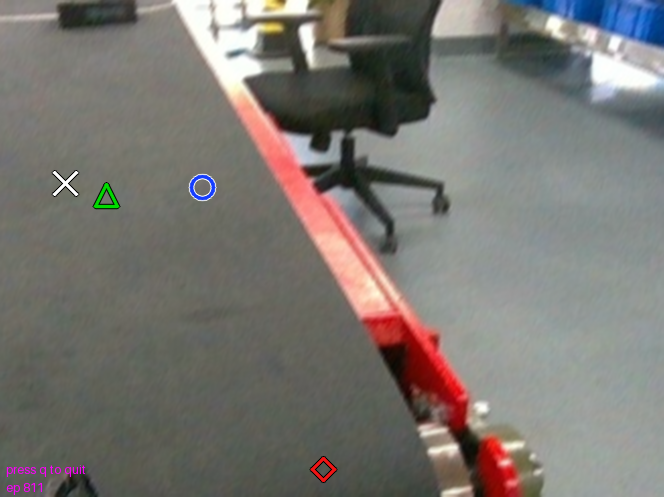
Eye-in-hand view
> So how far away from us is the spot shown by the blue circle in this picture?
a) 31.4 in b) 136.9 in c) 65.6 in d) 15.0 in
a)
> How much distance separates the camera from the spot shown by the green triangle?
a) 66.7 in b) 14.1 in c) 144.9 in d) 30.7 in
d)
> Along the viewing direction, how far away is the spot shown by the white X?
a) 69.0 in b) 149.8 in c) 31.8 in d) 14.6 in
c)
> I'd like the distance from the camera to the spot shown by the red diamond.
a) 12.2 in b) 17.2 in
b)
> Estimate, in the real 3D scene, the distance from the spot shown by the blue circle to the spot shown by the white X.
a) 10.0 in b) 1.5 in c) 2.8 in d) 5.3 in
d)
